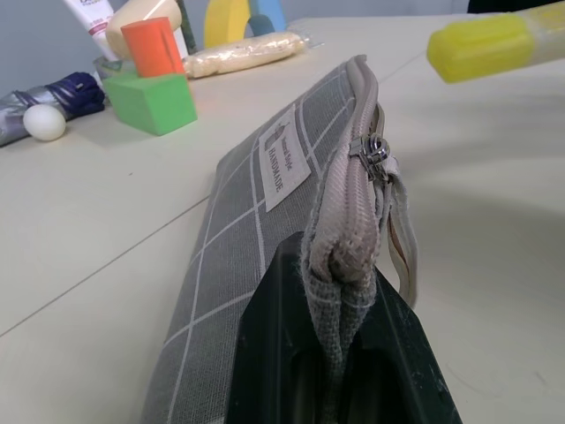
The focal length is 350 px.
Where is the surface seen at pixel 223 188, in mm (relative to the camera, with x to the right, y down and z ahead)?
(-31, -14, 189)

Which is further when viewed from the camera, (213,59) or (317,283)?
(213,59)

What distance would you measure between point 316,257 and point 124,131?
0.414 meters

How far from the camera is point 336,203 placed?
0.216ft

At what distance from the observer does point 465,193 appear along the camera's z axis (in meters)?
0.209

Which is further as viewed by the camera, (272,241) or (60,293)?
(60,293)

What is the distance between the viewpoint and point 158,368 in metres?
0.137

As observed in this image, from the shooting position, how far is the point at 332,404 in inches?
2.43

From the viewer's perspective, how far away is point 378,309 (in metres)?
0.063

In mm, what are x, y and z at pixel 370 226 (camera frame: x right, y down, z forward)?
(15, 2, 61)

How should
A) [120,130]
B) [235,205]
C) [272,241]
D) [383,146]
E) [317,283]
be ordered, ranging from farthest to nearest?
[120,130], [235,205], [272,241], [383,146], [317,283]

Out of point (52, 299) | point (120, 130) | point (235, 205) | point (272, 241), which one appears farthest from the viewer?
point (120, 130)

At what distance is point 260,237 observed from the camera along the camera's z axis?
0.433ft

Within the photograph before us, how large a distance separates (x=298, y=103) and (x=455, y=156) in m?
0.137

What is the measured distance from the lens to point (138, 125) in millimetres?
405

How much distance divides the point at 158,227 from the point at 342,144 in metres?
0.182

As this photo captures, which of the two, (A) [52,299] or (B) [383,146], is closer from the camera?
(B) [383,146]

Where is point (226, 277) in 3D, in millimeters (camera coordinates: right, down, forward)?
(-21, 24, 132)

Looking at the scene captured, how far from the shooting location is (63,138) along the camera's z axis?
43.2cm

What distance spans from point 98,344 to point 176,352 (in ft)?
0.202

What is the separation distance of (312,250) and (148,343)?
0.131 m

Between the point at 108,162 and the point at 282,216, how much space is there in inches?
11.08

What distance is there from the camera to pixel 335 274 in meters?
0.060
